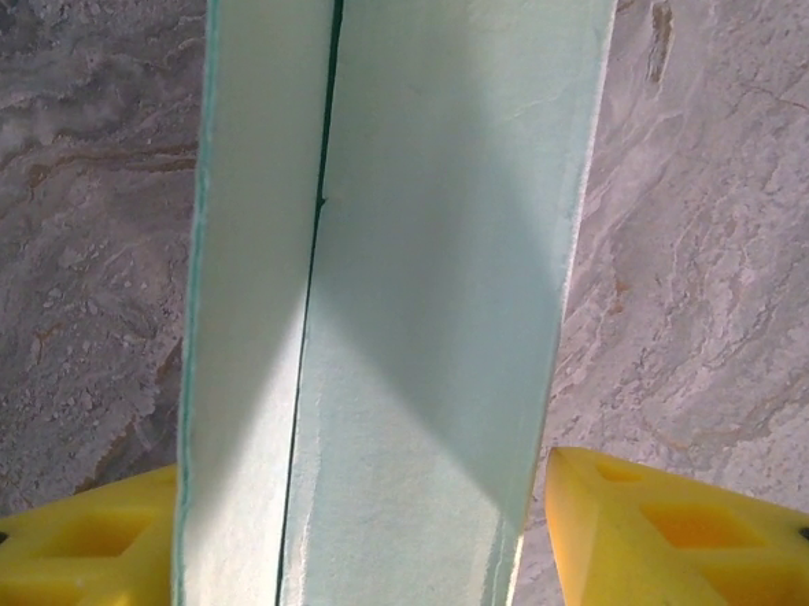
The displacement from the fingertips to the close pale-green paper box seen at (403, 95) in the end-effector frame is 0.0 inches to the right, 2.5 inches up and 0.4 inches forward.
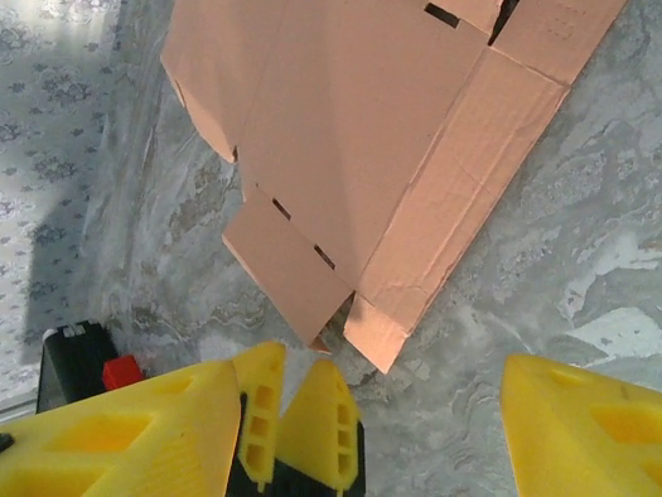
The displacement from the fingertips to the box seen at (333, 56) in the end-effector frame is 0.7 inches to the left, 1.0 inches up and 8.0 inches forward.
